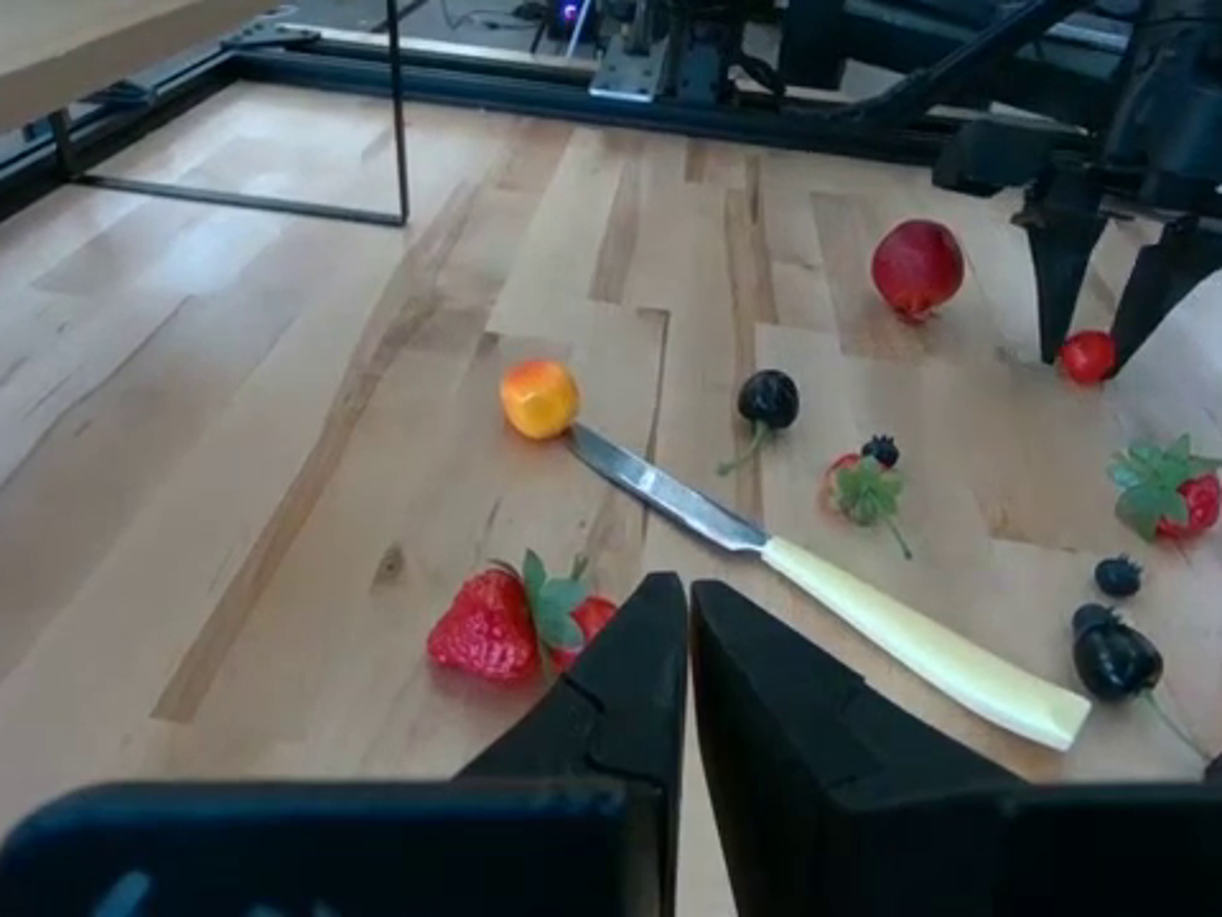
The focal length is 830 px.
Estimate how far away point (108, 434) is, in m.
0.31
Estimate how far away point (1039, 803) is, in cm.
3.5
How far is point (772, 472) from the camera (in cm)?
33.4
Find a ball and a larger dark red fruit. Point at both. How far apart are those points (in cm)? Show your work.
Ball: pixel (1088, 357), depth ≈ 40.2 cm
Larger dark red fruit: pixel (917, 263), depth ≈ 42.7 cm
Gap in the image plane ≈ 9.1 cm
Depth gap = 42.7 - 40.2 = 2.5 cm
Total distance = sqrt(gap in the image plane^2 + depth gap^2) = sqrt(9.1^2 + 2.5^2) = 9.4 cm
